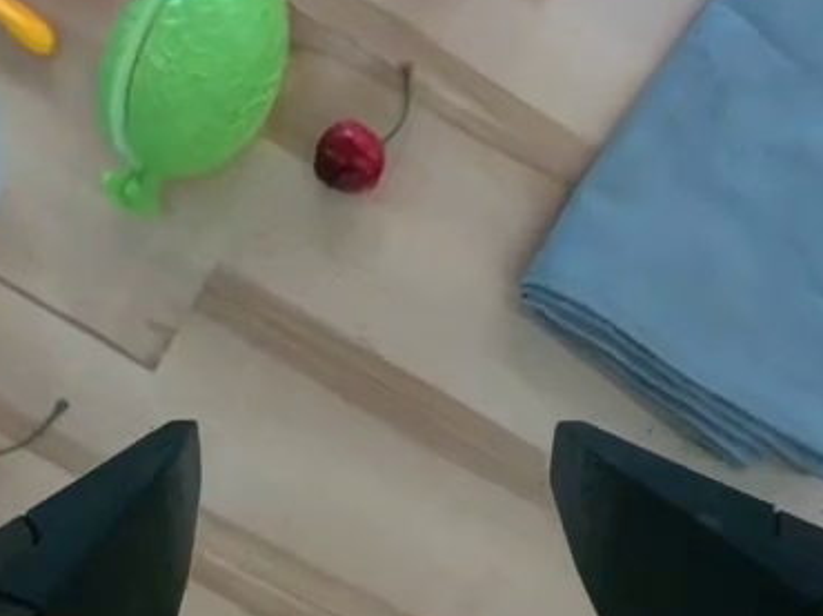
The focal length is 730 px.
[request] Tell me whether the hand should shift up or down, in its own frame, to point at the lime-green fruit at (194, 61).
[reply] In the gripper frame, pointing straight at the lime-green fruit at (194, 61) requires the gripper to move up.
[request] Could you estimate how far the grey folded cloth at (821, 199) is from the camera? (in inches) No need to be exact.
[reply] The estimated depth of the grey folded cloth at (821, 199) from the camera is 10in.
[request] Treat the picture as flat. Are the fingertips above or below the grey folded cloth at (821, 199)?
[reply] The fingertips appear below the grey folded cloth at (821, 199) in the picture.
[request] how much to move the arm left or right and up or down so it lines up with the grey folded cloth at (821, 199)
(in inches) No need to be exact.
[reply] To face the grey folded cloth at (821, 199) head-on, the hand should translate 6in to the right and 0in up.
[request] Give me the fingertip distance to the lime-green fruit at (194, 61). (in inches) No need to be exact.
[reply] Measured at the fingertips, my distance to the lime-green fruit at (194, 61) is 6in.
